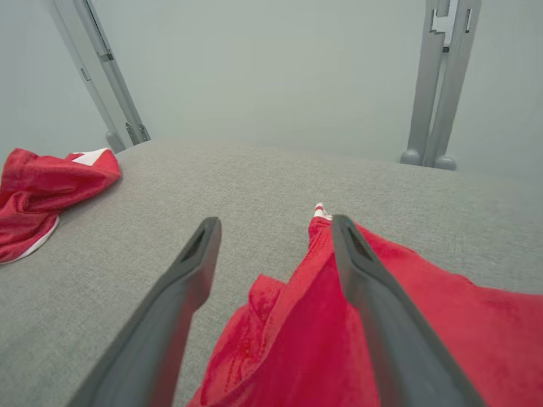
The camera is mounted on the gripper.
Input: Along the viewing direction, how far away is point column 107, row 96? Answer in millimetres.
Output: 1034 millimetres.
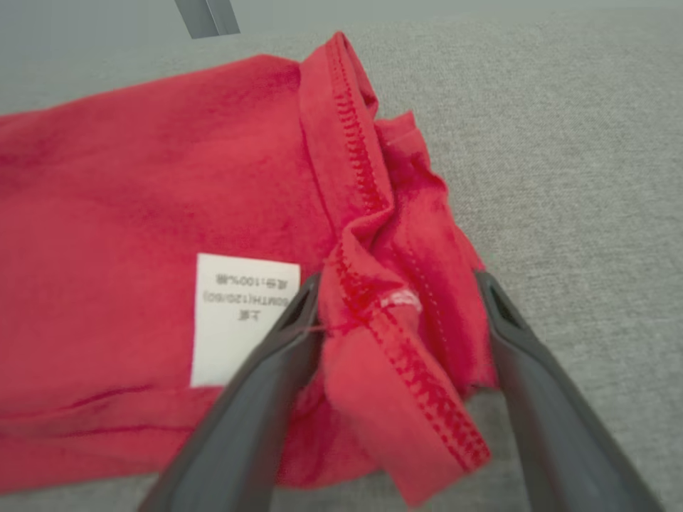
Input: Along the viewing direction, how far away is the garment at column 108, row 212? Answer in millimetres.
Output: 109 millimetres.
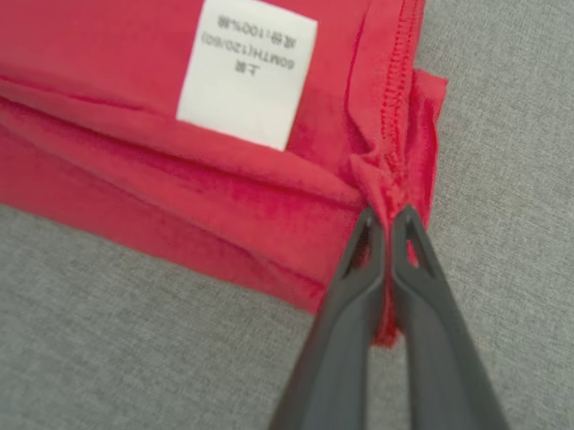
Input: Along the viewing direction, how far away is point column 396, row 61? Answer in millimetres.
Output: 137 millimetres.
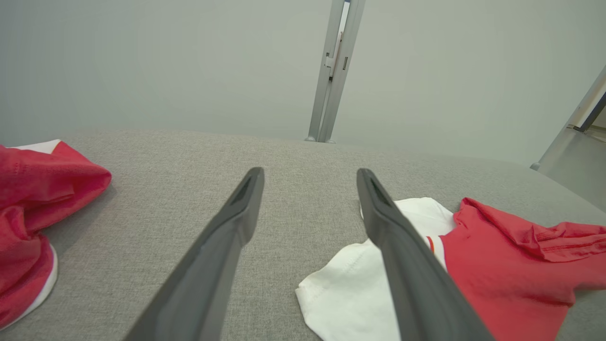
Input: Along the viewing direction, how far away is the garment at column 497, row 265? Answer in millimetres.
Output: 208 millimetres.
